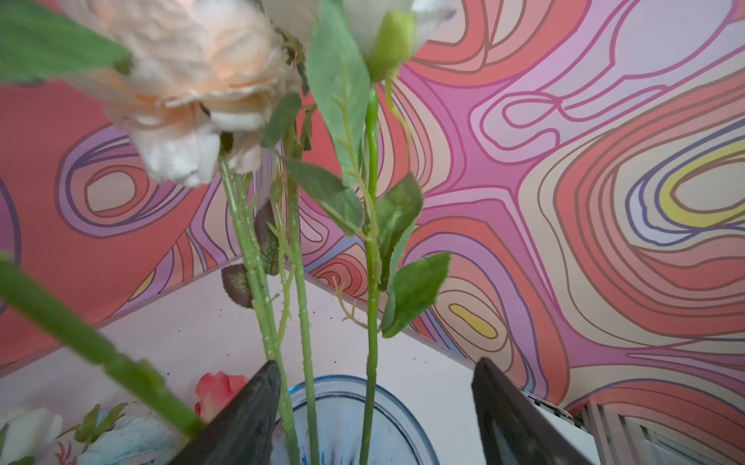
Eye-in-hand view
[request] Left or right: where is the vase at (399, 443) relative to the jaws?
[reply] Right.
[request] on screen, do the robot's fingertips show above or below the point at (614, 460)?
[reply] Above.
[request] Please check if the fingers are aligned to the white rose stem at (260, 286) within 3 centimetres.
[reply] No.
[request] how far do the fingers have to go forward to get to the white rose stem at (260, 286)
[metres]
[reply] Approximately 0.038 metres.
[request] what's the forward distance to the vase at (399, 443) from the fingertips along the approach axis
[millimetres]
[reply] Approximately 15 millimetres.
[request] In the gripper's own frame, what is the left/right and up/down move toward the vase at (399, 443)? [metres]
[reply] Right: 0.014 metres, down: 0.071 metres.
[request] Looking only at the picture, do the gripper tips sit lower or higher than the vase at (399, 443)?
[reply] Higher.
